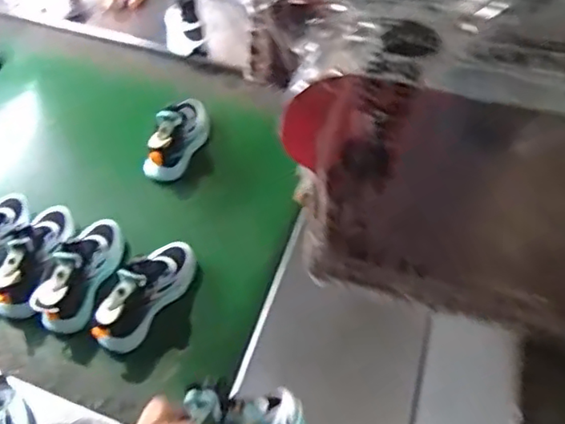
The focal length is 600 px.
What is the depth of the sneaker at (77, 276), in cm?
97.4
